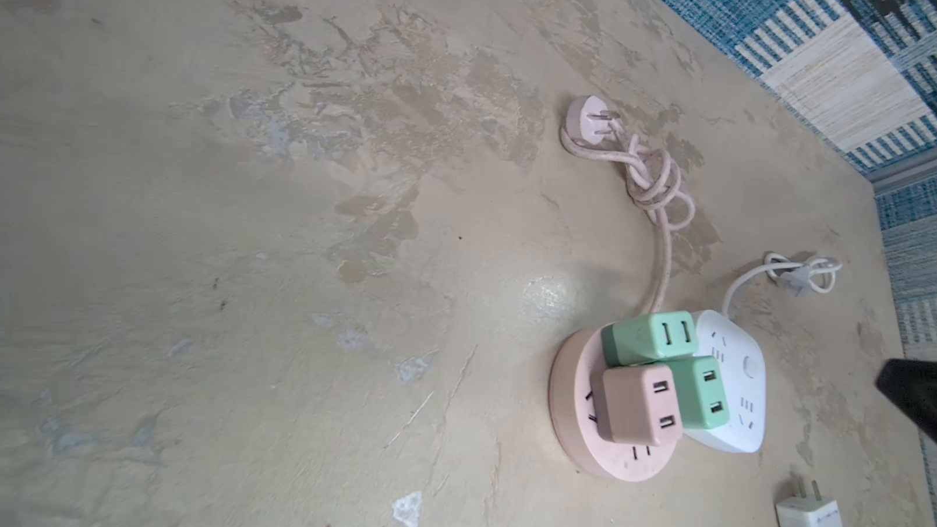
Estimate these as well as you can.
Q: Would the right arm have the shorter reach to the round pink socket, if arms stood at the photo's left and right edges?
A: Yes
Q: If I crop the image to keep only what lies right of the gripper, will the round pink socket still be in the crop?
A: Yes
